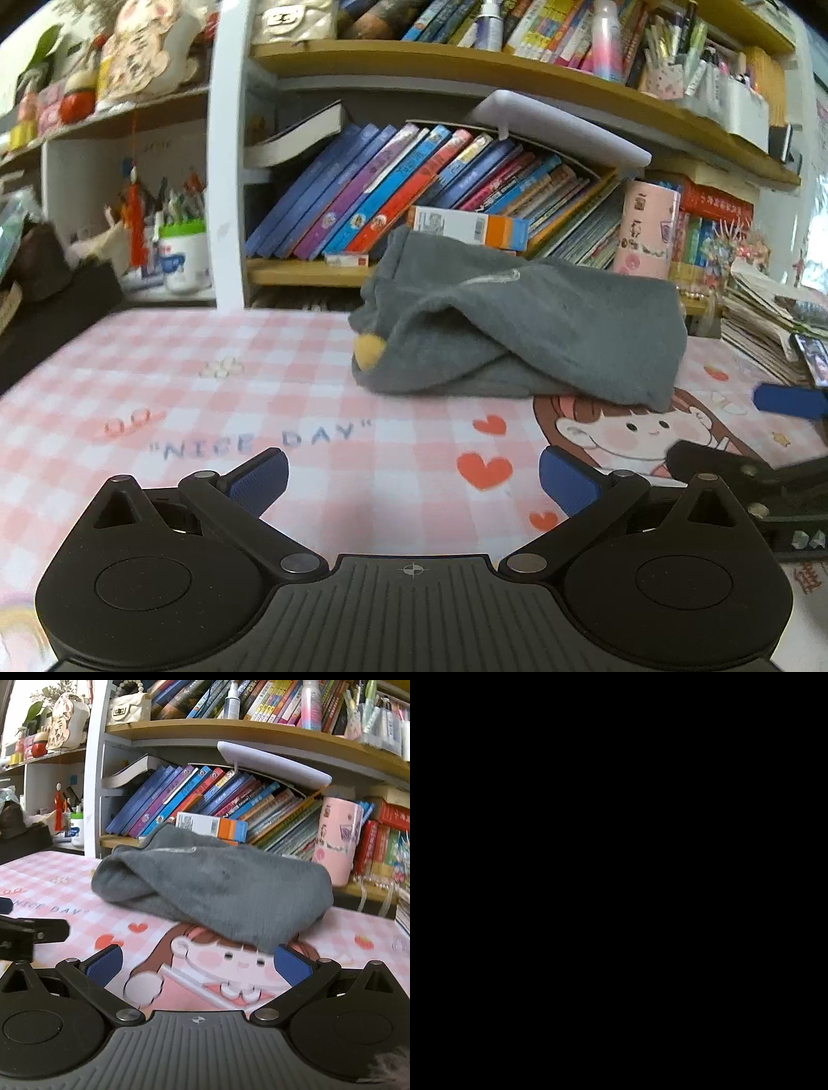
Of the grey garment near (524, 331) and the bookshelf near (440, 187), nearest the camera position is the grey garment.
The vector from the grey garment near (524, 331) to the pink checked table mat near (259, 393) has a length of 20 centimetres.
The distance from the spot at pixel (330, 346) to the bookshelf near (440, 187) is 27 centimetres.
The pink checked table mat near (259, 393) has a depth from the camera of 28 centimetres.
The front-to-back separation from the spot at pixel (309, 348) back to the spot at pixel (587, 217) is 13 centimetres.
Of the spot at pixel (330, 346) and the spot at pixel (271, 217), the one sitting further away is the spot at pixel (271, 217).
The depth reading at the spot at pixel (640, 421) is 28 centimetres.
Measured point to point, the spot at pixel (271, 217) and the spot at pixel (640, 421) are 50 centimetres apart.
